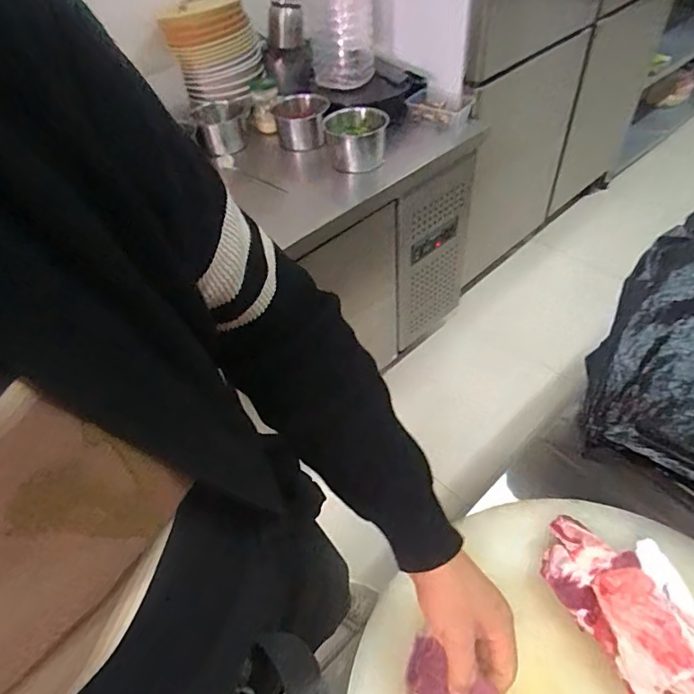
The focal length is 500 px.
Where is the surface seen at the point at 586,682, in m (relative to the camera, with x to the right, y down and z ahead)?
(0.222, 0.311, 0.463)

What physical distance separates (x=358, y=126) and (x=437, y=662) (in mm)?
1168

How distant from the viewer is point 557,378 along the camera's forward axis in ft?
5.424

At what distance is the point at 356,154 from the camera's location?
1.220 meters

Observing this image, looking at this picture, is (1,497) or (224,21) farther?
(224,21)

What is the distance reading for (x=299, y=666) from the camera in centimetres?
38.5

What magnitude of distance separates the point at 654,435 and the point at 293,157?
1.140 meters

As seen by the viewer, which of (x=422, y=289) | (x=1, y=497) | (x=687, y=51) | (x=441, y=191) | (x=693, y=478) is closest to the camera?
(x=1, y=497)

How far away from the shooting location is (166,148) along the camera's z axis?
0.310 m

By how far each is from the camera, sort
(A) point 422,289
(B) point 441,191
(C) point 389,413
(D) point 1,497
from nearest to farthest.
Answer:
(D) point 1,497
(C) point 389,413
(B) point 441,191
(A) point 422,289

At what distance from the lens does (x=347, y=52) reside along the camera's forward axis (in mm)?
1395

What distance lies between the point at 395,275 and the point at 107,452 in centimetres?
121.6

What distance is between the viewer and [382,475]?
1.426 ft

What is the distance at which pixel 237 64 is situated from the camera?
4.803ft

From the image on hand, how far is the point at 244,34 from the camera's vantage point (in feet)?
4.633

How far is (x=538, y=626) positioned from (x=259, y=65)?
1509 millimetres

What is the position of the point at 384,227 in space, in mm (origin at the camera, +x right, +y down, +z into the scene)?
(98, -314, 1319)

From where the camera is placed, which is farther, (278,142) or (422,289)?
(422,289)

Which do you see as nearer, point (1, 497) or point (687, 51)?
point (1, 497)

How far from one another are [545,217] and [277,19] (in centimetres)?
121.5

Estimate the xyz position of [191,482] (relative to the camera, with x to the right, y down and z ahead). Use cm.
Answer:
(-8.5, 7.4, 27.2)

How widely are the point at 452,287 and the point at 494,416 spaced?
0.455 metres

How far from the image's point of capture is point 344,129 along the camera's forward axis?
1.272 metres
